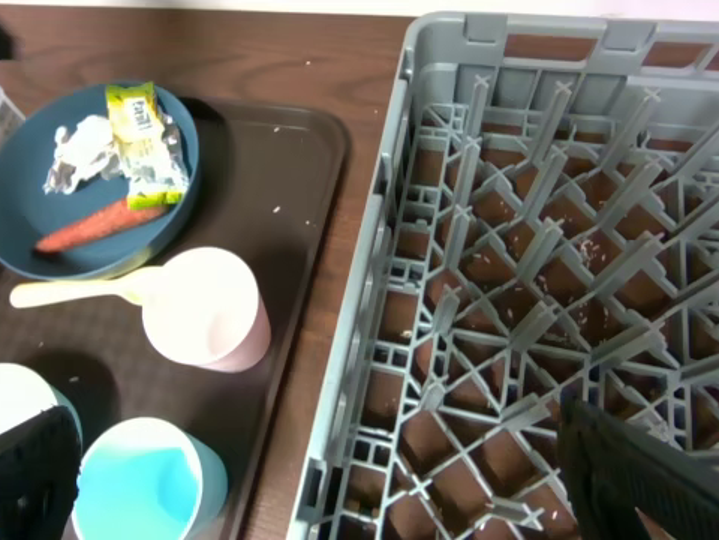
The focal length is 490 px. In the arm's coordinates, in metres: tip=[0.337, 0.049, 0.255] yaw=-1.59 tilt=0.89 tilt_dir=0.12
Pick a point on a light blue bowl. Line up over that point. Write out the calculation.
Light blue bowl: at (152, 482)
Spot straight below the gripper: (372, 484)
Offset right in the image ≈ -0.152 m
Offset up in the image ≈ 0.000 m
Image right, in the arm's axes = (cos(yaw), sin(yaw)) = (cos(-1.59), sin(-1.59)) = (-0.019, -1.000)
Image up, in the arm's axes = (-sin(yaw), cos(yaw)) = (1.000, -0.019)
Move = offset right × image right + offset up × image up = -0.152 × (-0.019, -1.000) + 0.000 × (1.000, -0.019) = (0.003, 0.152) m
Target = tip + move = (0.337, 0.049) + (0.003, 0.152) = (0.340, 0.201) m
Length of the move = √(0.003² + 0.152²) = 0.152 m
Lined up before moving (within 0.02 m)? 0.152 ≥ 0.02, so no
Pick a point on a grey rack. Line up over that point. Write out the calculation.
Grey rack: at (574, 263)
Spot straight below the gripper: (372, 484)
Offset right in the image ≈ 0.153 m
Offset up in the image ≈ 0.148 m
Image right, in the arm's axes = (cos(yaw), sin(yaw)) = (cos(-1.59), sin(-1.59)) = (-0.019, -1.000)
Image up, in the arm's axes = (-sin(yaw), cos(yaw)) = (1.000, -0.019)
Move = offset right × image right + offset up × image up = 0.153 × (-0.019, -1.000) + 0.148 × (1.000, -0.019) = (0.145, -0.156) m
Target = tip + move = (0.337, 0.049) + (0.145, -0.156) = (0.482, -0.107) m
Length of the move = √(0.145² + (-0.156)²) = 0.213 m
Lined up before moving (within 0.02 m)? 0.213 ≥ 0.02, so no
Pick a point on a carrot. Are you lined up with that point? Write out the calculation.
Carrot: at (114, 218)
Spot straight below the gripper: (372, 484)
Offset right in the image ≈ -0.207 m
Offset up in the image ≈ 0.205 m
Image right, in the arm's axes = (cos(yaw), sin(yaw)) = (cos(-1.59), sin(-1.59)) = (-0.019, -1.000)
Image up, in the arm's axes = (-sin(yaw), cos(yaw)) = (1.000, -0.019)
Move = offset right × image right + offset up × image up = -0.207 × (-0.019, -1.000) + 0.205 × (1.000, -0.019) = (0.209, 0.203) m
Target = tip + move = (0.337, 0.049) + (0.209, 0.203) = (0.546, 0.252) m
Length of the move = √(0.209² + 0.203²) = 0.291 m
Lined up (within 0.02 m)? 0.291 ≥ 0.02, so no
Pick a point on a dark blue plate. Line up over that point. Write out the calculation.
Dark blue plate: at (24, 212)
Spot straight below the gripper: (372, 484)
Offset right in the image ≈ -0.307 m
Offset up in the image ≈ 0.226 m
Image right, in the arm's axes = (cos(yaw), sin(yaw)) = (cos(-1.59), sin(-1.59)) = (-0.019, -1.000)
Image up, in the arm's axes = (-sin(yaw), cos(yaw)) = (1.000, -0.019)
Move = offset right × image right + offset up × image up = -0.307 × (-0.019, -1.000) + 0.226 × (1.000, -0.019) = (0.232, 0.303) m
Target = tip + move = (0.337, 0.049) + (0.232, 0.303) = (0.569, 0.352) m
Length of the move = √(0.232² + 0.303²) = 0.382 m
Lined up before moving (within 0.02 m)? 0.382 ≥ 0.02, so no
